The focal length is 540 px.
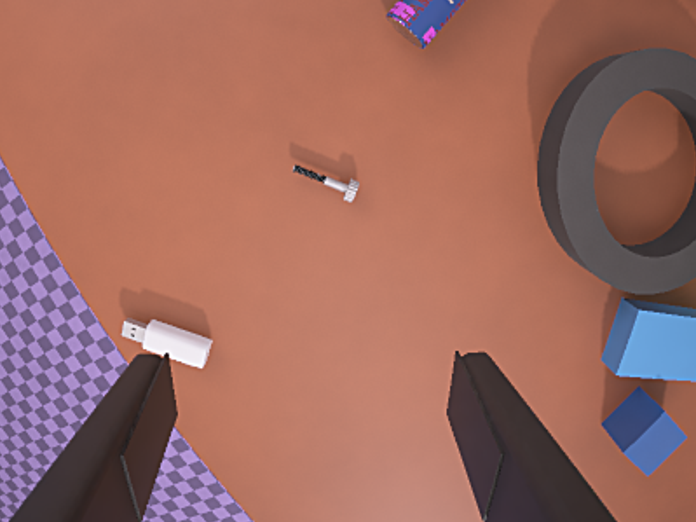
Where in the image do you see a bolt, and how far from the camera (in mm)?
(330, 182), 225 mm

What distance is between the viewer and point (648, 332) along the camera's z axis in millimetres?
235

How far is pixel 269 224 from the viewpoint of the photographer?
0.236 m

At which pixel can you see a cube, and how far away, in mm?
(644, 432), 238 mm

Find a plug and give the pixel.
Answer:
[170,341]

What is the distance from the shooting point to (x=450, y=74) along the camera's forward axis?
0.220m

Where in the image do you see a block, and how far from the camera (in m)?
(658,341), 0.237 m

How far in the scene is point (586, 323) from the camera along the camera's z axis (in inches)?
9.95

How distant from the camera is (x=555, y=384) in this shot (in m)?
0.261

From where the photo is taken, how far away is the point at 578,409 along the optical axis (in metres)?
0.266

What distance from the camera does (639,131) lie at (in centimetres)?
22.7

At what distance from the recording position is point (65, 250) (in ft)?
0.782
